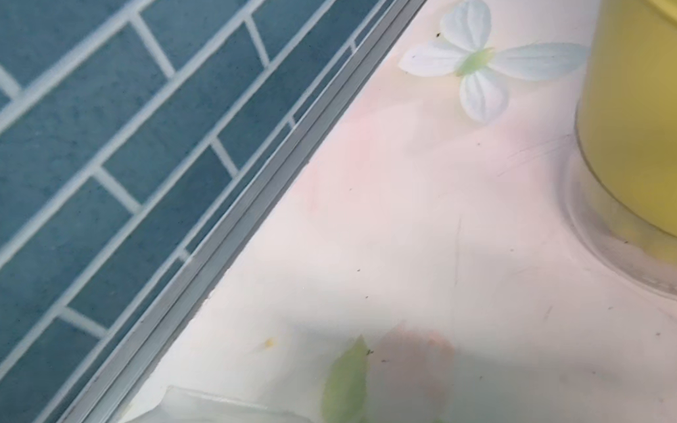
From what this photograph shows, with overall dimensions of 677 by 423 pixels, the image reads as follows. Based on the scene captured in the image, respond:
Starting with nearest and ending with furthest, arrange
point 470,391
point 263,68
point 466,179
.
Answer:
1. point 470,391
2. point 466,179
3. point 263,68

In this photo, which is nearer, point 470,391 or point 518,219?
point 470,391

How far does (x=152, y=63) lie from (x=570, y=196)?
226 mm

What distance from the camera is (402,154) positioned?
9.79 inches

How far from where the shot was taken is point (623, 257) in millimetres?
167

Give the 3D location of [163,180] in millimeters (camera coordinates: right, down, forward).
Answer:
(-102, -16, 283)

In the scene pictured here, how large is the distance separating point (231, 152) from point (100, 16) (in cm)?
10.9

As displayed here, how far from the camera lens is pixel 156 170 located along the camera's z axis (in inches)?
10.89

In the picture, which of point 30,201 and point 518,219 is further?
point 30,201

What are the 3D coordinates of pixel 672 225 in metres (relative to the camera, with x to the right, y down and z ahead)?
(0.110, 0.004, 0.131)

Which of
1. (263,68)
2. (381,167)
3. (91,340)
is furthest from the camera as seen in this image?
(263,68)

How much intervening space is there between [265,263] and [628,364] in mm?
171

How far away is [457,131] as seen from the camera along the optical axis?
0.809 feet

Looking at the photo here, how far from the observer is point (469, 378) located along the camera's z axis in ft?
0.57

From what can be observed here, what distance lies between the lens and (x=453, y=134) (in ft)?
0.81

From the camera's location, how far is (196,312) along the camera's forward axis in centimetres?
23.4

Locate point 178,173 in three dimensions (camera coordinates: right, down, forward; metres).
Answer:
(-0.096, -0.021, 0.290)

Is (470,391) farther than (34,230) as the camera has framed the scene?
No

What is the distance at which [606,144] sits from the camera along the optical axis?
14.4cm

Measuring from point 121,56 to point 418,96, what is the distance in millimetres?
159

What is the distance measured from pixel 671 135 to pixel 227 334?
0.19 metres

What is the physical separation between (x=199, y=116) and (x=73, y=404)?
6.85 inches

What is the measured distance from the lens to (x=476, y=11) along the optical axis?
0.29 meters
